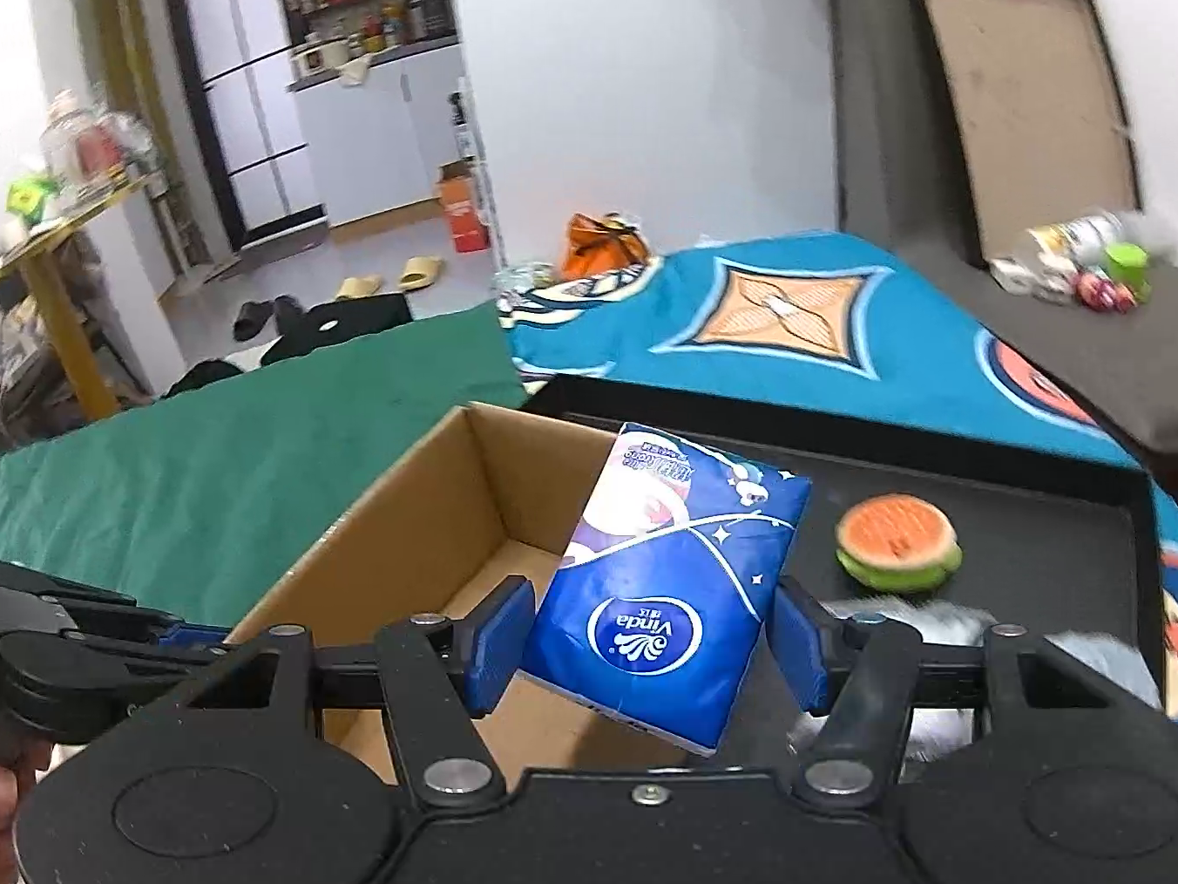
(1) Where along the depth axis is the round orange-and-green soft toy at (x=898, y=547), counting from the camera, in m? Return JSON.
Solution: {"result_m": 0.304}
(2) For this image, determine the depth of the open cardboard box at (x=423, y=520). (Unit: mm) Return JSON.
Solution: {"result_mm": 315}
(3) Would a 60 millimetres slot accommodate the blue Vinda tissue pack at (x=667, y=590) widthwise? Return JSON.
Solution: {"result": true}
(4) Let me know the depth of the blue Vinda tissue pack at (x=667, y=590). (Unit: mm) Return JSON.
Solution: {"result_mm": 121}
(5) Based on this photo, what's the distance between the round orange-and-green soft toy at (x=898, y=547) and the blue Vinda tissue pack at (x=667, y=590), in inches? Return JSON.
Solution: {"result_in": 8.7}
